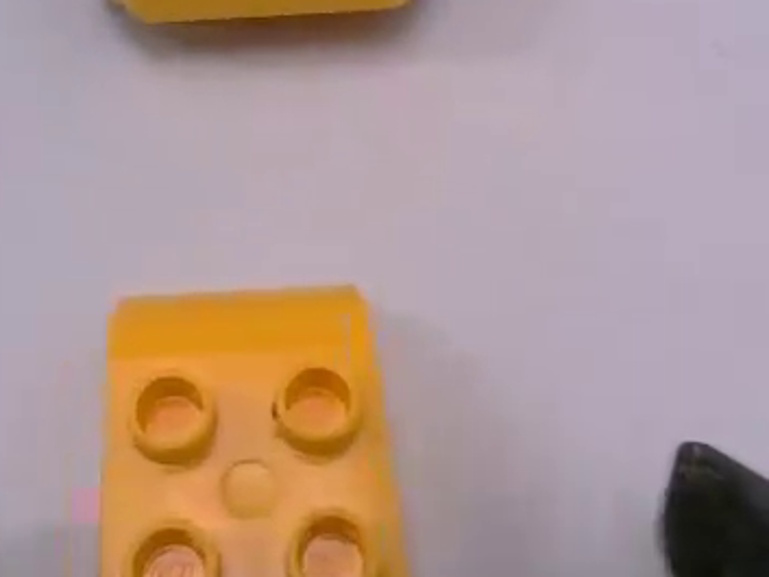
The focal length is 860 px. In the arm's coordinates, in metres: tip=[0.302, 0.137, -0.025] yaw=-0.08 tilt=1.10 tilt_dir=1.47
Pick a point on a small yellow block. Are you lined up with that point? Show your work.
Small yellow block: at (249, 525)
Where the gripper would land if lowered straight down: (289, 497)
Error right in the picture ≈ -0.005 m
Error up in the picture ≈ -0.004 m
Picture right, in the arm's axes = (cos(yaw), sin(yaw)) = (cos(-0.08), sin(-0.08)) = (0.997, -0.080)
Picture up, in the arm's axes = (-sin(yaw), cos(yaw)) = (0.080, 0.997)
Move = error right · picture right + error up · picture up = -0.005 · (0.997, -0.080) + (-0.004) · (0.080, 0.997) = (-0.005, -0.004) m
Target = tip + move = (0.302, 0.137) + (-0.005, -0.004) = (0.297, 0.133) m
Length of the move = √((-0.005)² + (-0.004)²) = 0.006 m
Lined up (within 0.02 m)? 0.006 < 0.02, so yes
